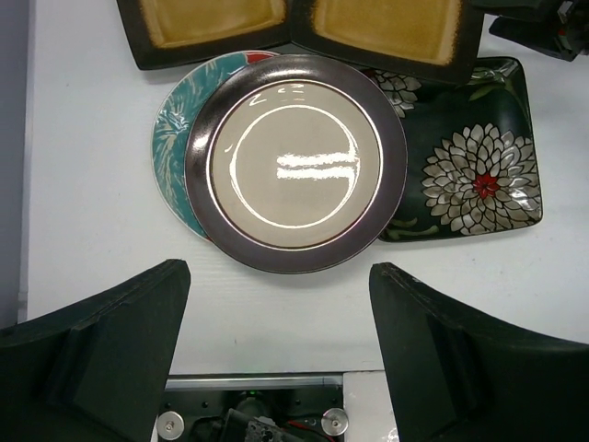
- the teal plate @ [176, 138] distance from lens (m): 0.38
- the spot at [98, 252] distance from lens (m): 0.40
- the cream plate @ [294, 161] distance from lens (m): 0.38
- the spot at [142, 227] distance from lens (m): 0.40
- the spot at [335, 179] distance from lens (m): 0.37
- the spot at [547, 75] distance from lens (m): 0.42
